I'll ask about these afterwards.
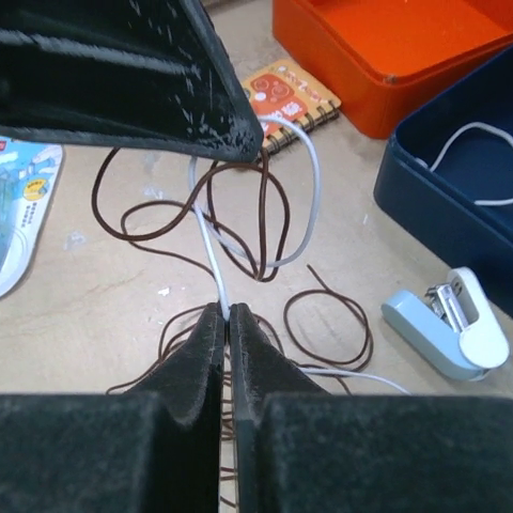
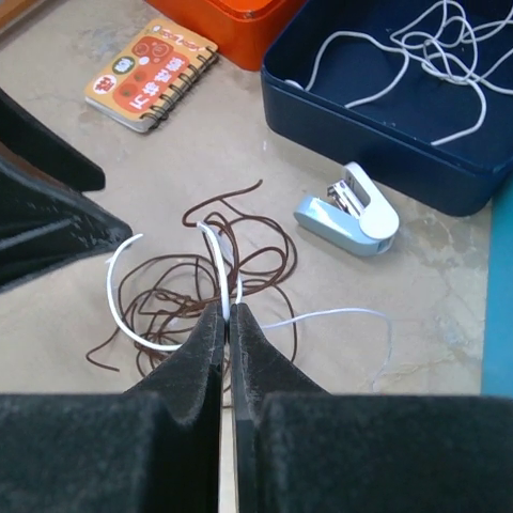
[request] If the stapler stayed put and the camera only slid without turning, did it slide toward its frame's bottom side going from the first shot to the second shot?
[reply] yes
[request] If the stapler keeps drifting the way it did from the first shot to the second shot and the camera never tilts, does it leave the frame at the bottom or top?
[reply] top
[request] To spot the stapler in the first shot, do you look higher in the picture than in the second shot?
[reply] no
